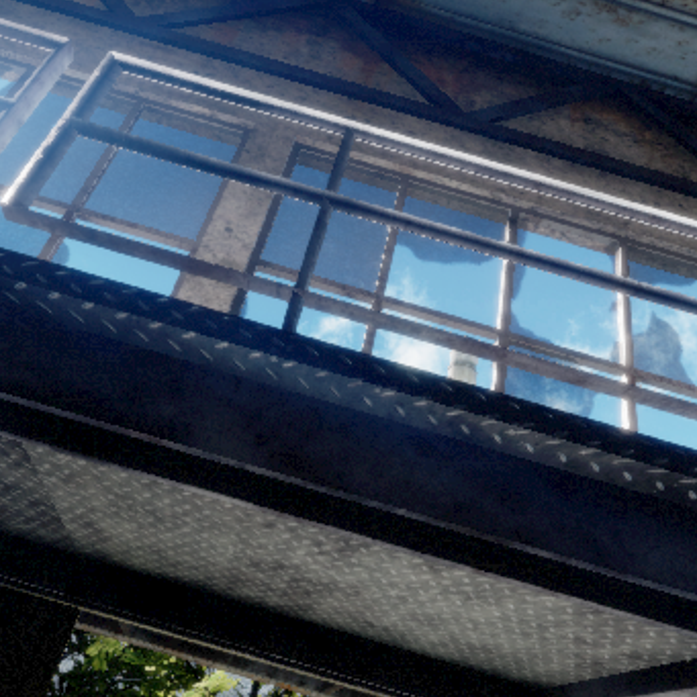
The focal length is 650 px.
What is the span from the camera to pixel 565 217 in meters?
5.46

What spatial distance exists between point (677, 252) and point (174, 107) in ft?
14.1

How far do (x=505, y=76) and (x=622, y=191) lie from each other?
160cm

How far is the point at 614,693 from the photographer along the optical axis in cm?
252

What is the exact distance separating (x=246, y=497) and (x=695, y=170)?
6060 mm

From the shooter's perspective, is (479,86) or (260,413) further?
(479,86)

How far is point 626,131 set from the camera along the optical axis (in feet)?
20.3

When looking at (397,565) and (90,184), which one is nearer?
(397,565)

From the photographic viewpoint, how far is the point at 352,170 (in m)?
5.38

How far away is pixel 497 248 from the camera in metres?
1.51

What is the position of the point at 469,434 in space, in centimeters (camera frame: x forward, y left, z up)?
(130, -23, -17)

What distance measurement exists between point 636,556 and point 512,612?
103 centimetres

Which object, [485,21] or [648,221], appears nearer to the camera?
[648,221]

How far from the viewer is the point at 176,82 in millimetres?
1602

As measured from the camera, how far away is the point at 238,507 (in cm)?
193

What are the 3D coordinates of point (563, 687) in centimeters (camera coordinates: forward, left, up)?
(288, -90, -145)

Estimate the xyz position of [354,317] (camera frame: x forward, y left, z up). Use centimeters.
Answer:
(136, -1, 6)

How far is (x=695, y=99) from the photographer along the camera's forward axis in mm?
6552

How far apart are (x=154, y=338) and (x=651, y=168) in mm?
5821

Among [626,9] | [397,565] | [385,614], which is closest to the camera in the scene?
[397,565]

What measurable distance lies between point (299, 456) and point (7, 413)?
25.6 inches

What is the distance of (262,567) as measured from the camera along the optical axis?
2.41 m

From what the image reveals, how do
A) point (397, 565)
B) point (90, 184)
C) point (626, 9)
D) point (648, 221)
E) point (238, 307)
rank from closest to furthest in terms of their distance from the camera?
point (648, 221)
point (397, 565)
point (238, 307)
point (90, 184)
point (626, 9)
